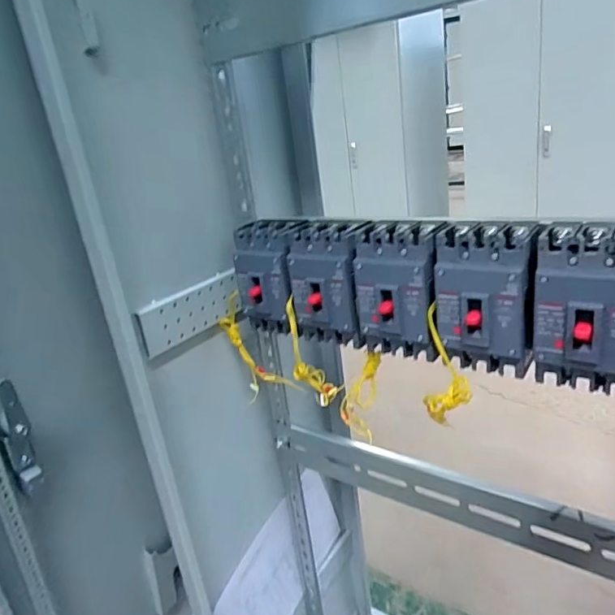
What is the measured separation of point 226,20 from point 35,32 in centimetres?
22.2

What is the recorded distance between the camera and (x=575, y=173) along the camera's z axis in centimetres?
225.4

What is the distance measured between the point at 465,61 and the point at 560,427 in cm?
177.6

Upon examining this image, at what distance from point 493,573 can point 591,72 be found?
2.011 meters

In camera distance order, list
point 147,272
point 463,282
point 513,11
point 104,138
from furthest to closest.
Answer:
1. point 513,11
2. point 147,272
3. point 104,138
4. point 463,282

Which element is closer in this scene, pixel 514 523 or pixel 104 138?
pixel 104 138

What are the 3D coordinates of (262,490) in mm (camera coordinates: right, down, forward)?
(-68, 280, 766)

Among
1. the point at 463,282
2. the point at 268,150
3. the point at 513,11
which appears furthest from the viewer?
the point at 513,11

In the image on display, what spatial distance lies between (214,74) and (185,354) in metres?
0.341

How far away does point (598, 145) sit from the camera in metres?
2.169

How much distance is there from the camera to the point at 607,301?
1.208 ft

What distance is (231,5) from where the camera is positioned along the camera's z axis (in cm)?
56.8

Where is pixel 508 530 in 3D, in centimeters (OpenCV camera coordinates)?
(23.3, 25.8, 57.8)

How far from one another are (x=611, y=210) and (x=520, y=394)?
1079 millimetres

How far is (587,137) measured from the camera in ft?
7.164

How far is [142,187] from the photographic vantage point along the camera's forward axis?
1.793 feet

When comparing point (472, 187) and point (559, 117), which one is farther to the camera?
point (472, 187)

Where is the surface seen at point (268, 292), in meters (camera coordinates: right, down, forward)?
(-0.044, -0.018, 0.565)

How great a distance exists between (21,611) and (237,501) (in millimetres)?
311

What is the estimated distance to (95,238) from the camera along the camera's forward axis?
48.5 cm

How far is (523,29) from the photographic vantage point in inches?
83.89

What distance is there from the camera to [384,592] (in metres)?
1.136
